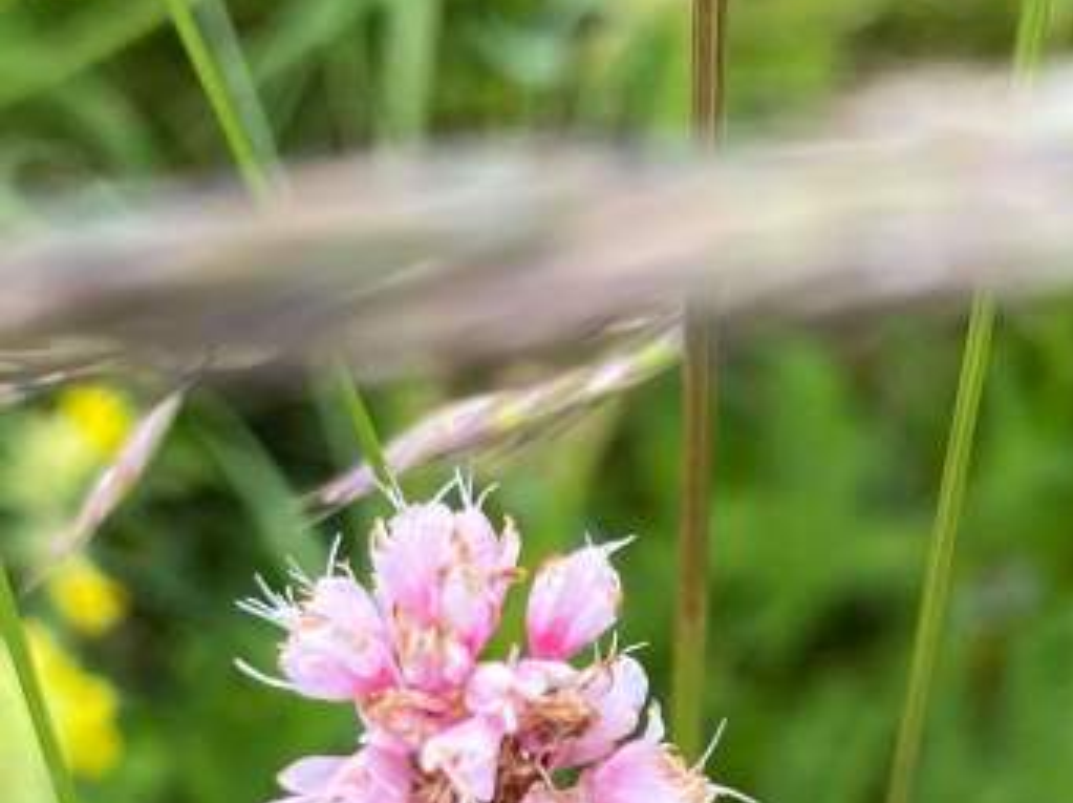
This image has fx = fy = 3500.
[request] the yellow wildflower at (77, 706) or the individual pink floret at (646, 801) nearer to camera
Tell me briefly.
[reply] the individual pink floret
